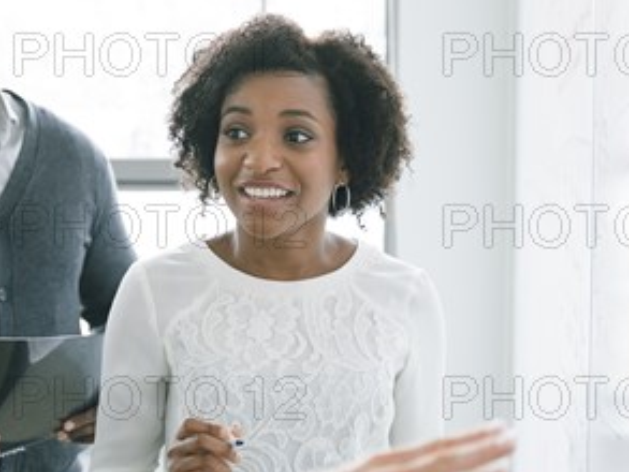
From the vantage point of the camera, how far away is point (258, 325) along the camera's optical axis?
1.79 metres

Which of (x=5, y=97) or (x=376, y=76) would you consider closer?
(x=376, y=76)

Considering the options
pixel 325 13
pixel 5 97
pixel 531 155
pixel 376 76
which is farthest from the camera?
pixel 325 13

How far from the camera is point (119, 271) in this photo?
2463 mm

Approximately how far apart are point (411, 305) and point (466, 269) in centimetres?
155

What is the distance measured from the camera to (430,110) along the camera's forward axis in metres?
3.36

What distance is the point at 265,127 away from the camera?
1898 mm

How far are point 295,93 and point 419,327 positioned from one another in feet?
1.11

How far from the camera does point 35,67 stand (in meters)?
3.65

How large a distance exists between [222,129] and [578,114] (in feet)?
2.70

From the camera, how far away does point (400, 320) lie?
6.03 feet

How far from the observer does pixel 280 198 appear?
187 centimetres

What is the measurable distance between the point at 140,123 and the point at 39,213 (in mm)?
1332

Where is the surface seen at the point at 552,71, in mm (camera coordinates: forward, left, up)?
(2811, -437, 301)

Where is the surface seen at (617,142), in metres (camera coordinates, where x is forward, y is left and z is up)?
(2.17, -0.43, 0.13)

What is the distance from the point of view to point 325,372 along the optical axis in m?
1.76

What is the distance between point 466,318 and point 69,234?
4.08ft

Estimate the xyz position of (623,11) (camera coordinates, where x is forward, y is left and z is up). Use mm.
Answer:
(2139, -429, 312)

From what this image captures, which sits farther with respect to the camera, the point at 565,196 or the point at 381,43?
the point at 381,43

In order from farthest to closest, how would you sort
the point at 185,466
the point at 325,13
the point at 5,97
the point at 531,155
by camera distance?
the point at 325,13
the point at 531,155
the point at 5,97
the point at 185,466

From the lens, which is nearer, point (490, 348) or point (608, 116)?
point (608, 116)

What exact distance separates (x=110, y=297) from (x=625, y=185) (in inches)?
34.1

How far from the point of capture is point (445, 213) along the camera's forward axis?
11.1 feet
